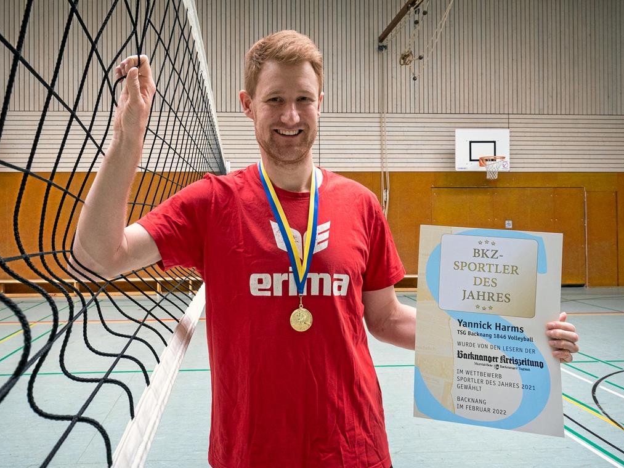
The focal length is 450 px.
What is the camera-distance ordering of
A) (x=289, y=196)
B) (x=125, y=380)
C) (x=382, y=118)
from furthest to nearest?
(x=382, y=118), (x=125, y=380), (x=289, y=196)

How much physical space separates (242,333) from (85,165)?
9.67m

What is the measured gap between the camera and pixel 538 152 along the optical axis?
10.6m

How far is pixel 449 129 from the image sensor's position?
10413 millimetres

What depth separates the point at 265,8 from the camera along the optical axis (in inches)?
397

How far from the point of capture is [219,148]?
521 cm

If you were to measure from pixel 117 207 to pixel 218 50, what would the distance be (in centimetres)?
1000

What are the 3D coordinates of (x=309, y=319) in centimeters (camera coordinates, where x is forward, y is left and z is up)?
(124, 1, -24)

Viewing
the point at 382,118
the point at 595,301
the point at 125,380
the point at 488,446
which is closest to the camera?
the point at 488,446

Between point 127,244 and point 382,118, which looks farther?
point 382,118

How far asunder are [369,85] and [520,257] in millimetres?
9658

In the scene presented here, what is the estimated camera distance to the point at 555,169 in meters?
10.6

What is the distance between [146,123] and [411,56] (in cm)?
867

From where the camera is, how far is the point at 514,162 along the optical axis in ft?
34.5

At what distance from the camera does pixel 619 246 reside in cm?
1064

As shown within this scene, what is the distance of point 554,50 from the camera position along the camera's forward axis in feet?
34.9

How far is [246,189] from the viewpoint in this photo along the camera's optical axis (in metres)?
1.36

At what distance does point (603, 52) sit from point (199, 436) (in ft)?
40.5

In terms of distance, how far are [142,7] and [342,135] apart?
503 centimetres

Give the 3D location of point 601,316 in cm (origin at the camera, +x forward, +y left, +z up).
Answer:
(715, -457, -131)

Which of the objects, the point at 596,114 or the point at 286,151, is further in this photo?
the point at 596,114

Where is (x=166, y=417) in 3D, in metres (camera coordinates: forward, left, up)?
(3.36, 1.11, -1.39)

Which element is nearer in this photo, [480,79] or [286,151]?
[286,151]
